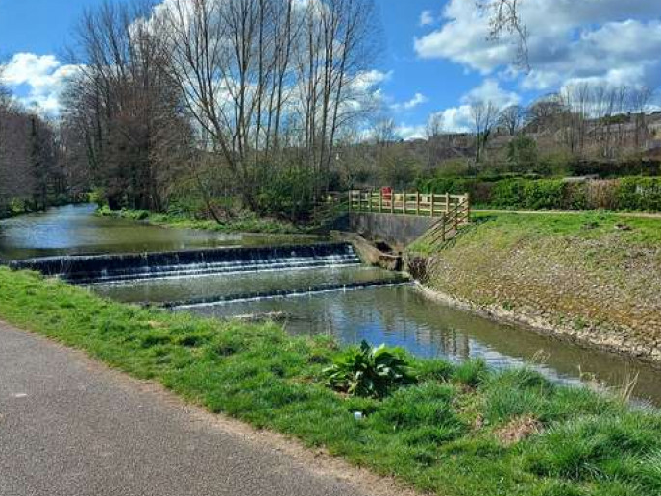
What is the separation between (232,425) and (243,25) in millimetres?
33711

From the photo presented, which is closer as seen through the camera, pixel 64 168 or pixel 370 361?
pixel 370 361

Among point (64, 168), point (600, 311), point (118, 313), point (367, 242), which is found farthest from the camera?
point (64, 168)

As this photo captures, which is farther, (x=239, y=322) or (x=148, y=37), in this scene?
(x=148, y=37)

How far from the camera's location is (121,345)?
24.1 ft

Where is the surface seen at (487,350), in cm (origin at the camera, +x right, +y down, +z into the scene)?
(344, 226, 1335)

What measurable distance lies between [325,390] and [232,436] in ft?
3.96

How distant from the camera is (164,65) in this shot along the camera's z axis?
3794 centimetres

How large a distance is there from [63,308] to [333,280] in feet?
41.9

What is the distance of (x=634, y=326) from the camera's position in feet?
44.4

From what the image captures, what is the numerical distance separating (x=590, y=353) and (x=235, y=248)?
14.0 m

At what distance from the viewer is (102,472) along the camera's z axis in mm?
4045

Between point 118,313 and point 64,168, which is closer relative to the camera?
point 118,313

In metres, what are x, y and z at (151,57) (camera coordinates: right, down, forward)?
(-14.06, -14.93, 45.61)

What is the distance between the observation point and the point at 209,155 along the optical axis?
3666cm

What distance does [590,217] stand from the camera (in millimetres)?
19964

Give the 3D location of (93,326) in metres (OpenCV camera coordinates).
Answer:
(-3.47, 1.14, 8.37)

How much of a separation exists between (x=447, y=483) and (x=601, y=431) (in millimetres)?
1363

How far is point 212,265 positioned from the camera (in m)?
22.5

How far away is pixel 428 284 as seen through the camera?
20.9 m

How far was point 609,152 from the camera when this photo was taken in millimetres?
56955

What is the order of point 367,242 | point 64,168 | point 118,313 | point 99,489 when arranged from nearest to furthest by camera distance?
point 99,489 < point 118,313 < point 367,242 < point 64,168

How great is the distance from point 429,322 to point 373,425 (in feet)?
36.6
